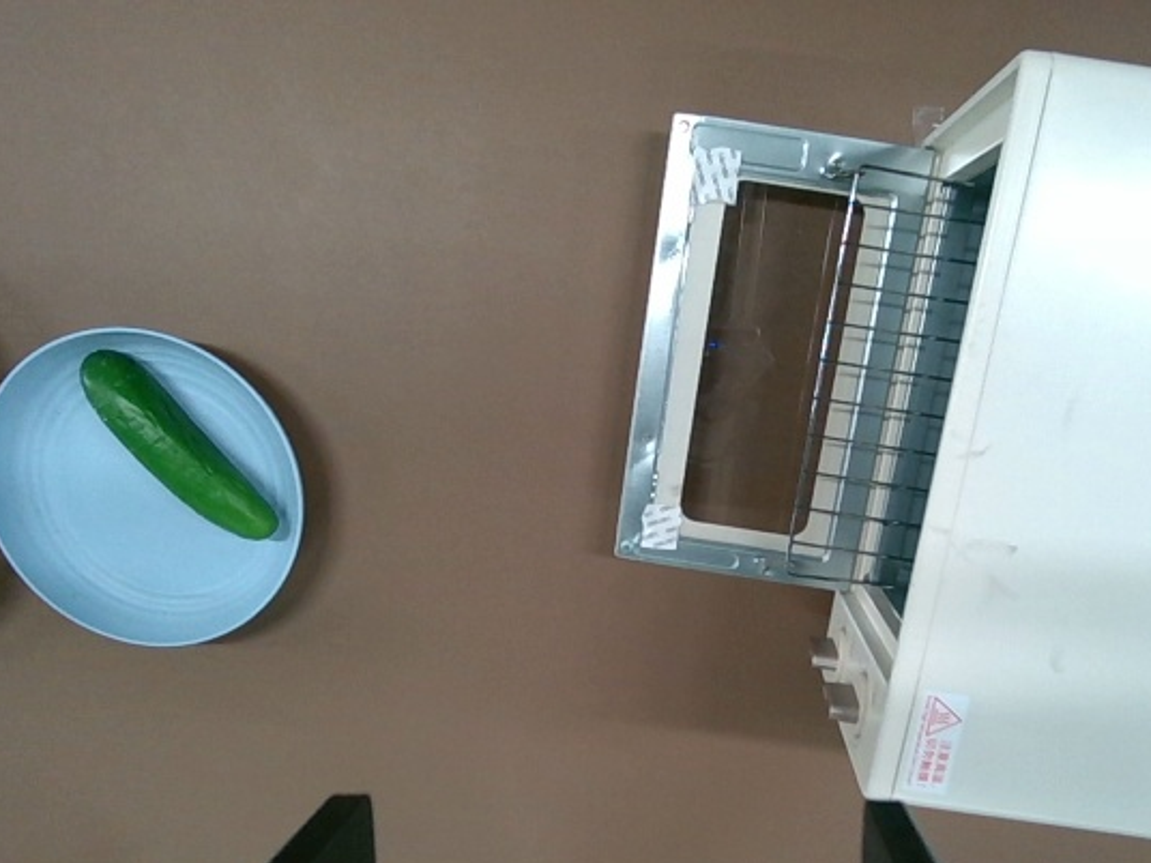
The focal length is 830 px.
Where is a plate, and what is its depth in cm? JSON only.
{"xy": [114, 552], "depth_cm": 59.5}
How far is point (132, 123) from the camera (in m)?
0.541
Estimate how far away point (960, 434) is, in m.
0.379
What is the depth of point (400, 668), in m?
0.625
